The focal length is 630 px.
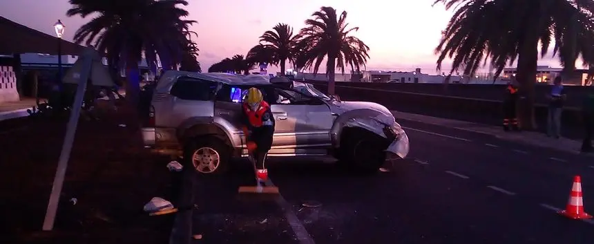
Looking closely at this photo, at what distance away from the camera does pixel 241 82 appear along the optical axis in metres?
11.7

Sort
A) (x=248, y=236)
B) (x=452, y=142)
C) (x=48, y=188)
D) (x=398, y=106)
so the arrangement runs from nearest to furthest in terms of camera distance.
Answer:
(x=248, y=236) < (x=48, y=188) < (x=452, y=142) < (x=398, y=106)

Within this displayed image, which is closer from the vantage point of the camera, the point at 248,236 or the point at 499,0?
the point at 248,236

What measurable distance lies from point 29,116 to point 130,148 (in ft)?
29.4

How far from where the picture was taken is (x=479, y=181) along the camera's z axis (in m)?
11.1

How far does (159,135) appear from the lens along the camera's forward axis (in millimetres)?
11320

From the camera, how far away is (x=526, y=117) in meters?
22.5

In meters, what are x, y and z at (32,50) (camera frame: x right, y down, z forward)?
(-11.63, -3.16, 27.58)

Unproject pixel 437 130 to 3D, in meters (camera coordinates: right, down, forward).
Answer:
(4.96, 0.32, 22.09)

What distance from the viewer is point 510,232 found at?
7.54 metres

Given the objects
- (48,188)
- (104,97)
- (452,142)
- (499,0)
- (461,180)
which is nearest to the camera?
(48,188)

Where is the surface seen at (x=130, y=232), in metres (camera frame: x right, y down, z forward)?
(-1.86, 1.23, 6.99)

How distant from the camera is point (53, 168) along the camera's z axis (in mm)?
10969

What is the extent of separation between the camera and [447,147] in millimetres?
16531

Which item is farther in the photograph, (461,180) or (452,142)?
(452,142)

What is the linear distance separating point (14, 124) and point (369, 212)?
14.7m

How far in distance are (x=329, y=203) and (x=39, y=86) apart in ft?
120

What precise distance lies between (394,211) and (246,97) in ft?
9.74

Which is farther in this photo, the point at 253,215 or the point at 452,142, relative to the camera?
the point at 452,142

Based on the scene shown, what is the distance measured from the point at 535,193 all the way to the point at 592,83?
19678 mm

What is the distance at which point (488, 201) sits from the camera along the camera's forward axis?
9352 millimetres

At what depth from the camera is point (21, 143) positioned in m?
14.4

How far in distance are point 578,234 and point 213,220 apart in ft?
14.7
